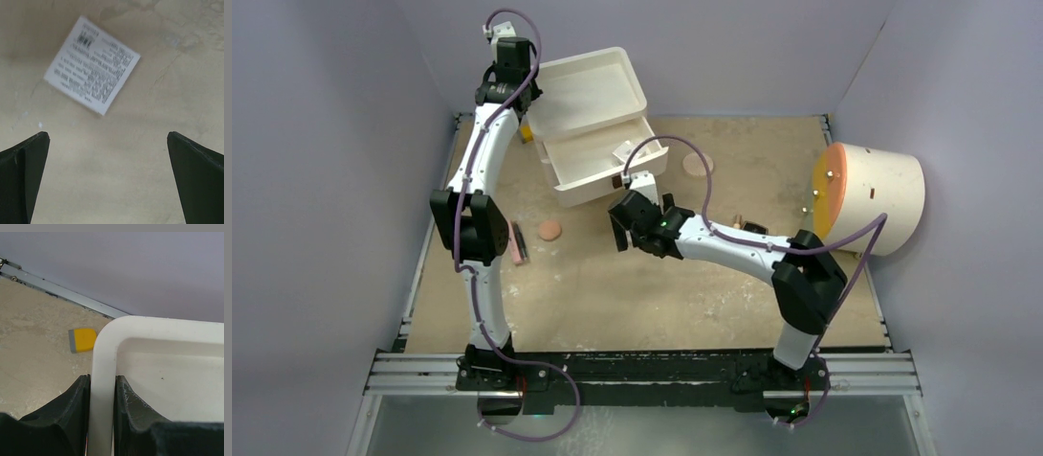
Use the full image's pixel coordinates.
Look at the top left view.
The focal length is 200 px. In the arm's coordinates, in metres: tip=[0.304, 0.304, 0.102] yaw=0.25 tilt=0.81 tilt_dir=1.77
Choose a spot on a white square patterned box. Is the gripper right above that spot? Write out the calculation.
White square patterned box: pixel (92, 65)
Spot straight below the gripper: (104, 121)
Error right in the picture ≈ -0.015 m
Error up in the picture ≈ 0.064 m
Picture right, in the arm's axes = (cos(yaw), sin(yaw)) = (cos(0.25), sin(0.25)) = (0.969, 0.247)
Picture up, in the arm's axes = (-sin(yaw), cos(yaw)) = (-0.247, 0.969)
Move = error right · picture right + error up · picture up = -0.015 · (0.969, 0.247) + 0.064 · (-0.247, 0.969) = (-0.030, 0.058) m
New position = tip + move = (0.304, 0.304) + (-0.030, 0.058) = (0.274, 0.362) m
Length of the move = √((-0.030)² + 0.058²) = 0.065 m
Lined up (within 0.02 m)? 0.065 ≥ 0.02, so no
